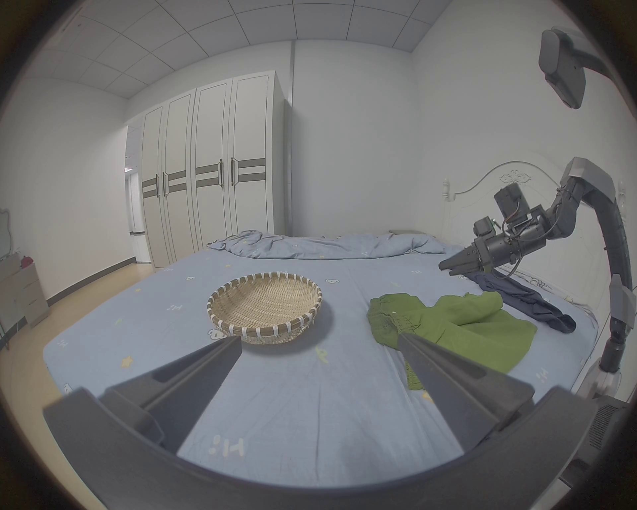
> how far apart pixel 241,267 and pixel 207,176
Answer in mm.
About 1077 millimetres.
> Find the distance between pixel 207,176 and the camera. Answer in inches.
About 49.7 inches.
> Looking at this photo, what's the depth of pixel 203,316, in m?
About 0.411 metres.
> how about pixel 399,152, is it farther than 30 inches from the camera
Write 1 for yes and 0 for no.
1
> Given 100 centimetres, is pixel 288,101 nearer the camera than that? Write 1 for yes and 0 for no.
0
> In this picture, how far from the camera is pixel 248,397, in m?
About 0.216 metres.
